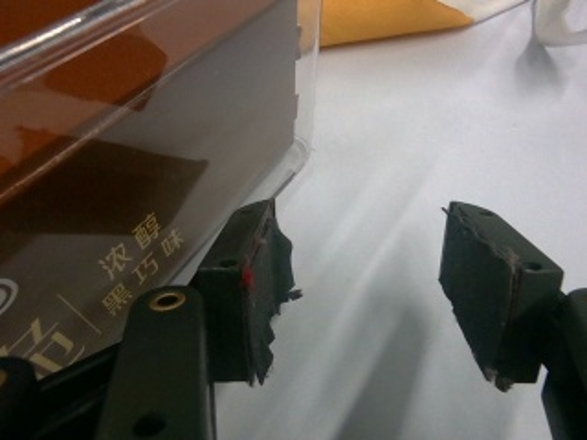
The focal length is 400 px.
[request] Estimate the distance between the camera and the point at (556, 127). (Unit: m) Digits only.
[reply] 0.162
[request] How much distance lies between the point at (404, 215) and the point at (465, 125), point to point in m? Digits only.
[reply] 0.057
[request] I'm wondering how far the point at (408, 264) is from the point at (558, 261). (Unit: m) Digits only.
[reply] 0.051
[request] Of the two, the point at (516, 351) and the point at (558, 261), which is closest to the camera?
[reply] point at (516, 351)
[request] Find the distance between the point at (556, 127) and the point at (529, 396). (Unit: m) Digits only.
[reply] 0.117
